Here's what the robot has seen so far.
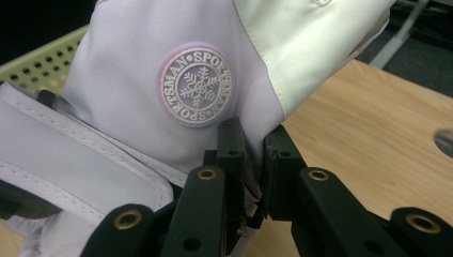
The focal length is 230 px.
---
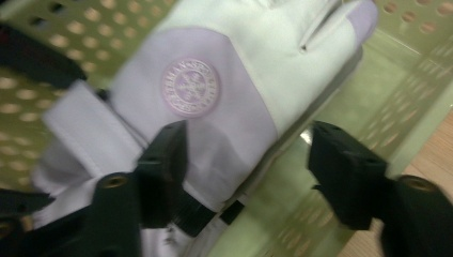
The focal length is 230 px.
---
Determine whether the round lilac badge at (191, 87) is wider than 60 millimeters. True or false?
False.

